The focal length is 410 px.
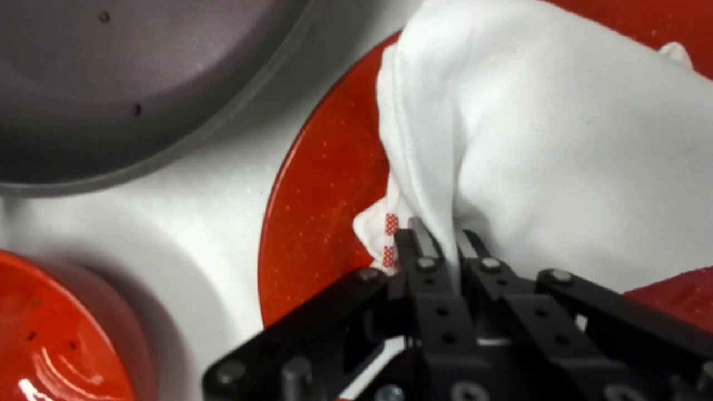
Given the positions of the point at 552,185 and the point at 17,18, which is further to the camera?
the point at 17,18

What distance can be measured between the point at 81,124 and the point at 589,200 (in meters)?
0.237

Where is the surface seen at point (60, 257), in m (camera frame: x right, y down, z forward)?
(-0.177, 0.033, 0.244)

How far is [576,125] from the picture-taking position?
0.499ft

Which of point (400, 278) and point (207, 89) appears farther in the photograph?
point (207, 89)

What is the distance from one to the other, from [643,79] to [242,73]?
0.167m

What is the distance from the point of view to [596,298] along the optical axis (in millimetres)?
113

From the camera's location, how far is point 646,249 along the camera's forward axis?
0.154 metres

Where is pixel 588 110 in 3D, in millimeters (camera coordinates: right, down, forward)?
(86, -34, 152)

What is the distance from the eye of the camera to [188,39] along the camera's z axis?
20.5cm

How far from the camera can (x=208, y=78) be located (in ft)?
0.665

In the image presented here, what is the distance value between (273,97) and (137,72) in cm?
7.3

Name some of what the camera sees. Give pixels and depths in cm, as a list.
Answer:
- white towel [557,140]: 15.2 cm
- red plate [312,217]: 18.8 cm

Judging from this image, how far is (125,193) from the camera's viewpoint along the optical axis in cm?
22.8

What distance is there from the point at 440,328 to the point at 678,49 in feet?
0.508

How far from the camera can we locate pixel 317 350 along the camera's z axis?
0.092 meters

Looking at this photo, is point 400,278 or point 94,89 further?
point 94,89

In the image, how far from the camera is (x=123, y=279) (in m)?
0.238
